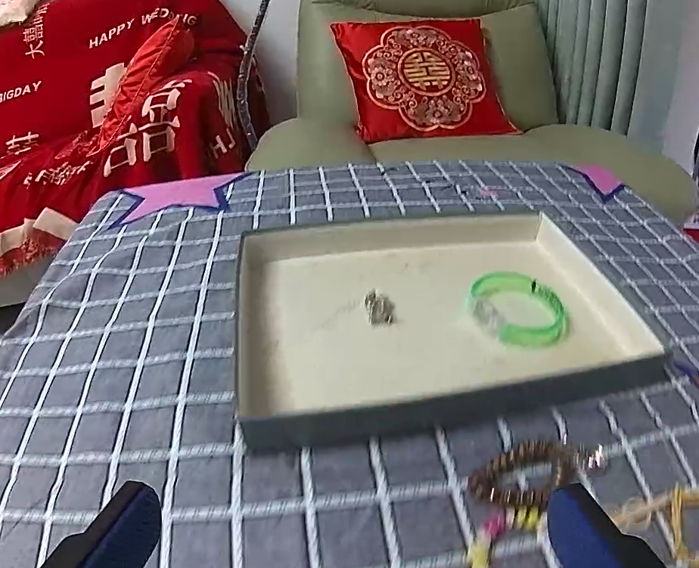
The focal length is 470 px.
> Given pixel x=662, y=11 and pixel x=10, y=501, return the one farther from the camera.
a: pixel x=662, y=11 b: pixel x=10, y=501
a: pixel x=662, y=11
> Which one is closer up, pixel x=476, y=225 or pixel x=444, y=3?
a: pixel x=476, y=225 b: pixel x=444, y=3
a: pixel x=476, y=225
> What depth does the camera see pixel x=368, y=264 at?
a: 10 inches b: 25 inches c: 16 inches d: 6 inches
c: 16 inches
